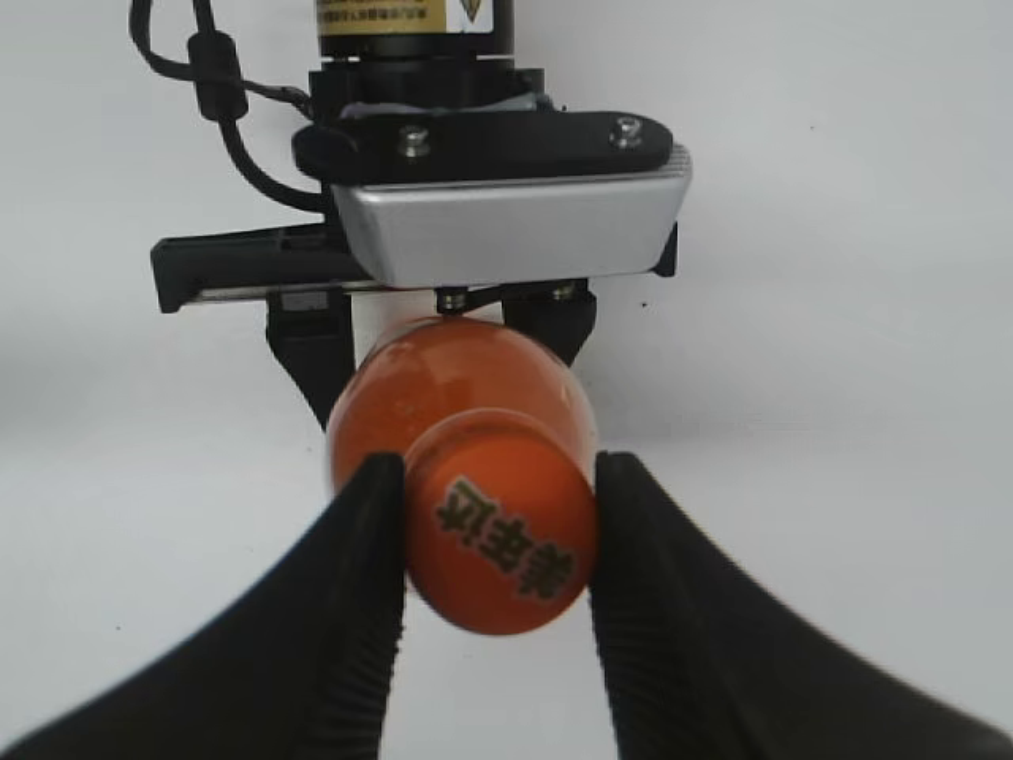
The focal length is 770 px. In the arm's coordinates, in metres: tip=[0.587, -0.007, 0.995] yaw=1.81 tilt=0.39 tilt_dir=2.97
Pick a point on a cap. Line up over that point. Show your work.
Cap: at (499, 543)
Going straight down, the gripper lands at: (502, 515)
Error right in the picture ≈ -0.003 m
Error up in the picture ≈ 0.000 m
Picture right, in the arm's axes = (cos(yaw), sin(yaw)) = (cos(1.81), sin(1.81)) = (-0.237, 0.972)
Picture up, in the arm's axes = (-sin(yaw), cos(yaw)) = (-0.972, -0.237)
Move = error right * picture right + error up * picture up = -0.003 * (-0.237, 0.972) + 0.000 * (-0.972, -0.237) = (0.001, -0.003) m
Goal = tip + move = (0.587, -0.007) + (0.001, -0.003) = (0.588, -0.010) m
Length of the move = sqrt(0.001^2 + (-0.003)^2) = 0.003 m
Lined up before the move (within 0.02 m)? 0.003 < 0.02, so yes
